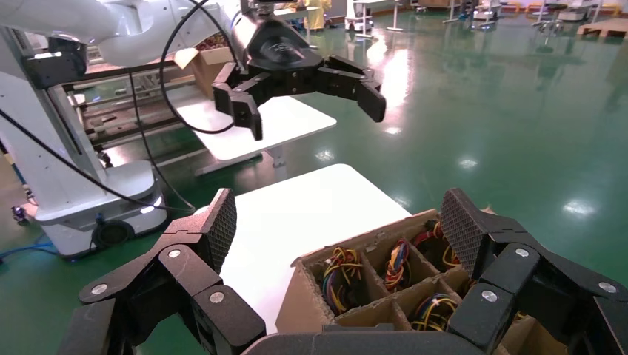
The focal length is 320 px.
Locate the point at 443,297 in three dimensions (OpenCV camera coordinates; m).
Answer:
(0.158, 0.146, 0.400)

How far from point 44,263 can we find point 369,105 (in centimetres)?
200.8

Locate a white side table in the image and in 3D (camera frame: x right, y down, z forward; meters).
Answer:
(296, 214), at (-0.058, 0.099, 0.945)

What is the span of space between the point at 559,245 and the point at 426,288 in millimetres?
1674

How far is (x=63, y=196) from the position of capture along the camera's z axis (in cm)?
143.0

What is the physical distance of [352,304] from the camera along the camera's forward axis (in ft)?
1.473

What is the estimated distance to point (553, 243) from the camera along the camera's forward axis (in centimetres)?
168.0

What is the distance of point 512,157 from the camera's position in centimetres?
239.7

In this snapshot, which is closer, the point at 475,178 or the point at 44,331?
the point at 44,331

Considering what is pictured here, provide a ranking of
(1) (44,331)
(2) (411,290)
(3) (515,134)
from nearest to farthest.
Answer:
(2) (411,290)
(1) (44,331)
(3) (515,134)

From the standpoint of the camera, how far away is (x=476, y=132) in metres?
2.755

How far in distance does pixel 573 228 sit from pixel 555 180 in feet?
1.590

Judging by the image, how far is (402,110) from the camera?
3.210 meters

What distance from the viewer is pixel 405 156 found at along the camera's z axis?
98.24 inches

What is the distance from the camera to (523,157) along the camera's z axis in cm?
239.0

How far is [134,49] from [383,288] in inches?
20.36

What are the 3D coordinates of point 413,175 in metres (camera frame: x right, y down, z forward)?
(0.684, -0.036, 2.274)

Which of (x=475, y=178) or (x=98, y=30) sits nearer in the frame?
(x=98, y=30)
